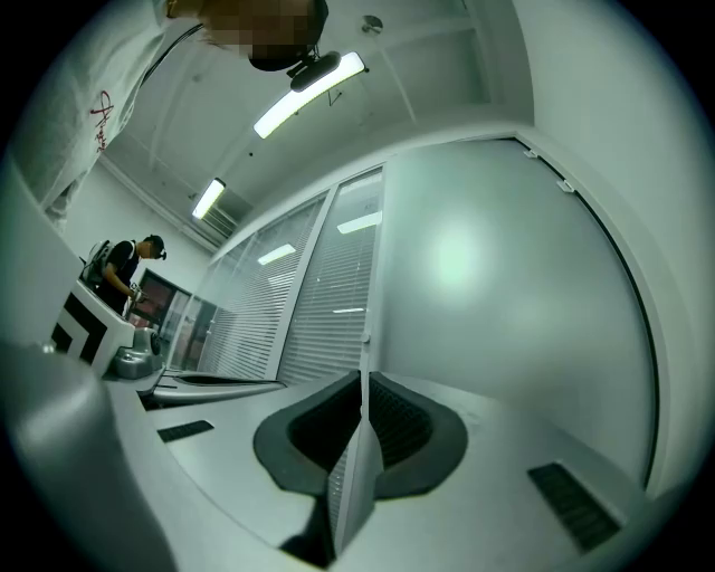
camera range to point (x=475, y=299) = 0.408 meters
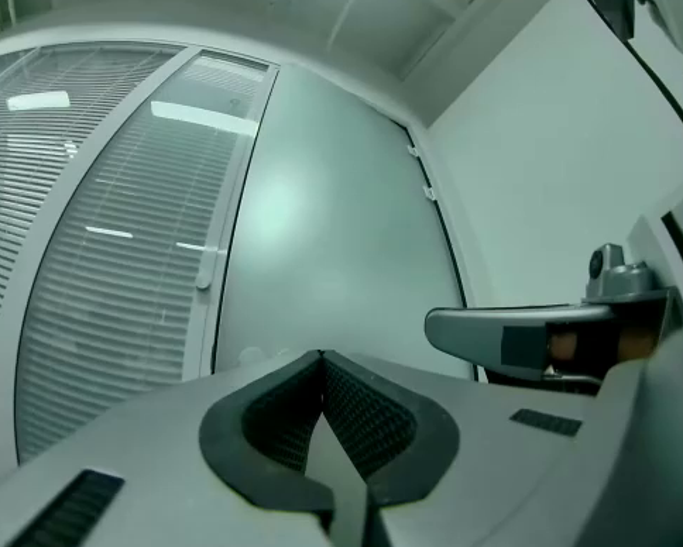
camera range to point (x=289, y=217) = 0.553 meters
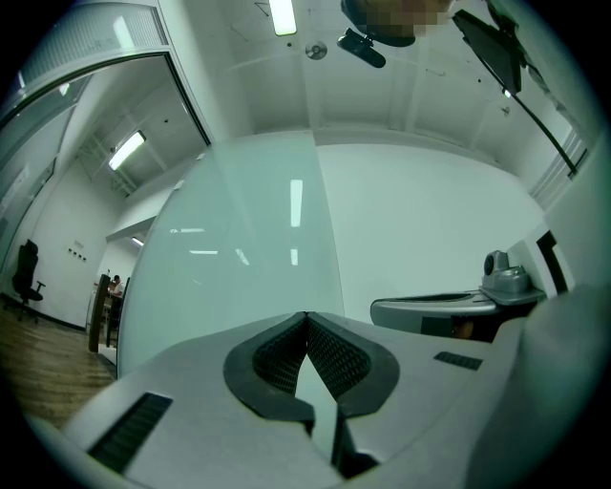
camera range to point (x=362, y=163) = 0.975 meters
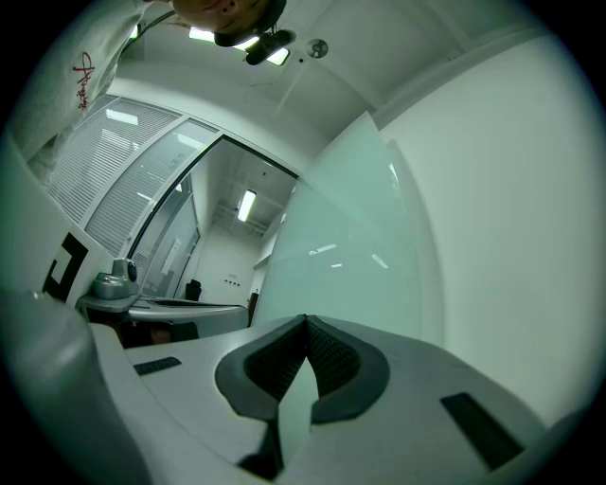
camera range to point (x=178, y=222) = 1.864 meters
